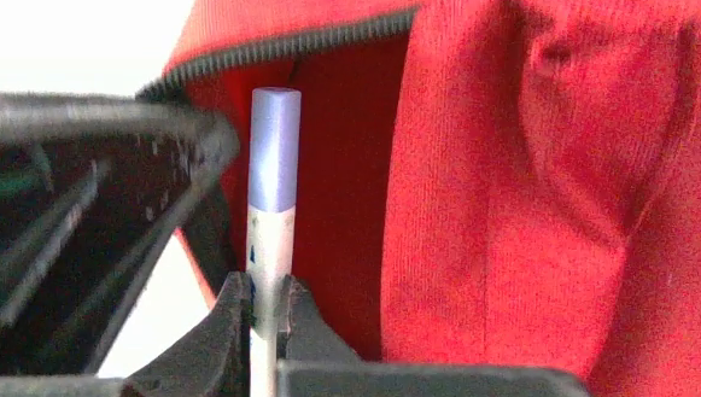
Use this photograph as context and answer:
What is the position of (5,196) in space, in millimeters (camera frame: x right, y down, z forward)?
(-64, -1, 90)

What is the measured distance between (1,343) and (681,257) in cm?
13.5

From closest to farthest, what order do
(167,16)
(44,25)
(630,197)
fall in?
(630,197)
(44,25)
(167,16)

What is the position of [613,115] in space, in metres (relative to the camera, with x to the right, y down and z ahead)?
(0.046, -0.015, 0.099)

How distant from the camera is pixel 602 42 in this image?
0.300ft

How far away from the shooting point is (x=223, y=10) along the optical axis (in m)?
0.112

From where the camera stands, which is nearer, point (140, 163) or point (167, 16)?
point (140, 163)

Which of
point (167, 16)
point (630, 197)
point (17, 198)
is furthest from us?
point (167, 16)

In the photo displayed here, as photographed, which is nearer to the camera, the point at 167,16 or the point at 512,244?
the point at 512,244

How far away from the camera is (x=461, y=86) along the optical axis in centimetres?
10.7

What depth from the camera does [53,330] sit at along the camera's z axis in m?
0.104

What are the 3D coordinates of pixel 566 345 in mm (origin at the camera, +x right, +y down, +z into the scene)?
(52, 36, 131)

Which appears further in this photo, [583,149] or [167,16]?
[167,16]

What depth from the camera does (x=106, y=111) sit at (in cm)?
10.4

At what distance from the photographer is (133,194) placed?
11.1 cm

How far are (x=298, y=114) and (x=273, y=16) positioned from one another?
0.080ft

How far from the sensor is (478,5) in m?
0.098

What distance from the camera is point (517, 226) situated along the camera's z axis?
124 millimetres

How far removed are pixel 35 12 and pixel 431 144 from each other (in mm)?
390

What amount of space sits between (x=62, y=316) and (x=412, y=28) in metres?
0.093

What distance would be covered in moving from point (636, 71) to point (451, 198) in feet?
0.138

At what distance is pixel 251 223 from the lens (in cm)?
13.1

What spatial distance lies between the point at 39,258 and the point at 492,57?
0.317ft
